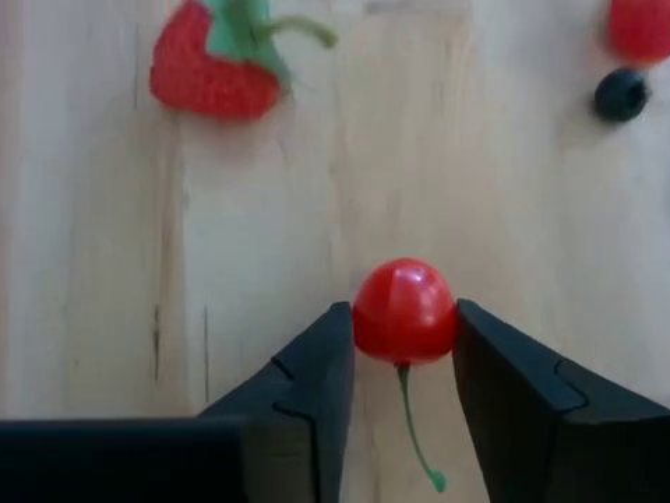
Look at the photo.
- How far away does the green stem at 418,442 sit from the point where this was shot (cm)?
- 11.4 centimetres
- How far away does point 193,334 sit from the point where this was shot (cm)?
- 11.9 centimetres
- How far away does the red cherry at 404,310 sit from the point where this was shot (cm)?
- 9.5 centimetres
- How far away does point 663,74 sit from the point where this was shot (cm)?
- 13.5 centimetres
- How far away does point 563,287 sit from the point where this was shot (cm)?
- 12.2 centimetres
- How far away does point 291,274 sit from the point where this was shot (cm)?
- 12.2 centimetres
